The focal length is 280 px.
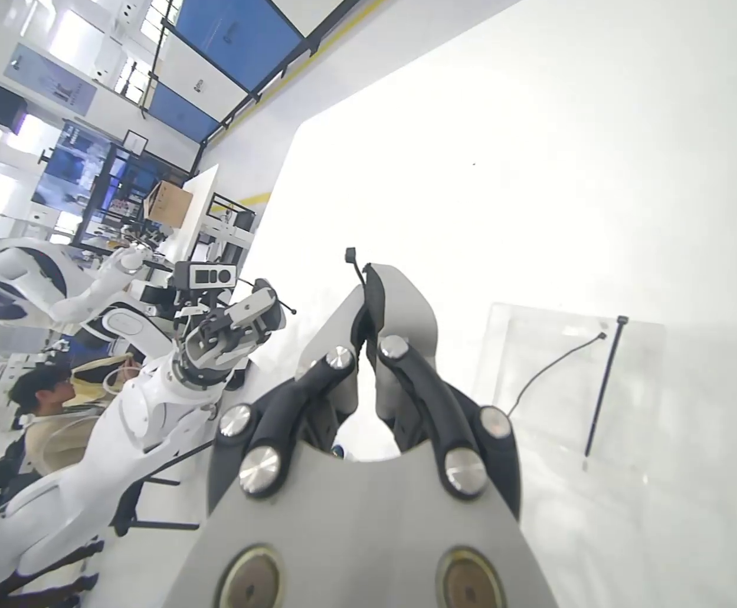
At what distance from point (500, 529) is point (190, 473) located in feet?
9.981

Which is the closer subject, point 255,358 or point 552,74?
point 552,74

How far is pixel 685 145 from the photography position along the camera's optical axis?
0.182m

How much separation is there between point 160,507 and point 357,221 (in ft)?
11.455

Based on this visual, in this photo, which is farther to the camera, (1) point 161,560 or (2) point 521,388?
(1) point 161,560

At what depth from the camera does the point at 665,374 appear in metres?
0.171

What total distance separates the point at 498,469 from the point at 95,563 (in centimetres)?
597.1

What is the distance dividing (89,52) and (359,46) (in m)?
4.438

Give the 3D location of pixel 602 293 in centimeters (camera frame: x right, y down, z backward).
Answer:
(18.0, -0.9, -19.9)

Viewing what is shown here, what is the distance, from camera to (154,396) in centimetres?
35.5

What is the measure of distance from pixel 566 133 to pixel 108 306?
194.4 cm

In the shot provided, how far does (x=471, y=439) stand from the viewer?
62mm

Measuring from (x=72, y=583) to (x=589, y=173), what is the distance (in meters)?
5.869

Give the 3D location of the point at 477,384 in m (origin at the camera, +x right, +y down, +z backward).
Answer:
(0.101, 0.071, -0.245)

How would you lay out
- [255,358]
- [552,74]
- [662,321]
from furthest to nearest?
[255,358] → [552,74] → [662,321]

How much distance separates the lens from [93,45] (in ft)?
11.110

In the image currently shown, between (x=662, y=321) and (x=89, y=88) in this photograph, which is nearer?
(x=662, y=321)

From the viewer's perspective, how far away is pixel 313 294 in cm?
44.7

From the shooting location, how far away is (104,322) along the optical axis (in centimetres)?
143.3

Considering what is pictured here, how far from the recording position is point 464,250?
28.2cm

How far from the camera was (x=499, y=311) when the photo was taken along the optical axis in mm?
246

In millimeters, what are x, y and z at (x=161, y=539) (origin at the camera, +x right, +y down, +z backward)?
(-1750, 2000, -2395)

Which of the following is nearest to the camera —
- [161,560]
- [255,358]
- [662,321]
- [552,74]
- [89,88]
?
[662,321]
